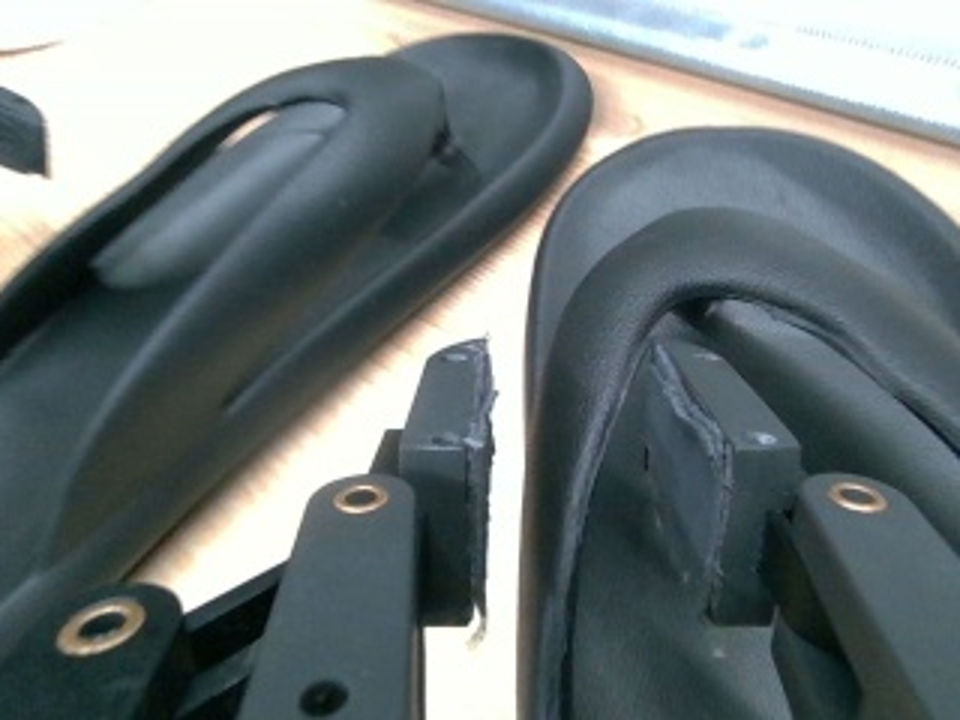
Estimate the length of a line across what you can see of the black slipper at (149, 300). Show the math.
Physical span ≈ 8.4 cm
Endpoints: (80, 222), (268, 433)
Apparent span = √((268 − 80)² + (433 − 222)²) = 283 px
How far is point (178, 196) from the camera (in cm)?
20.4
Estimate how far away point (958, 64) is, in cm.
19.6
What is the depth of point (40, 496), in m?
0.178
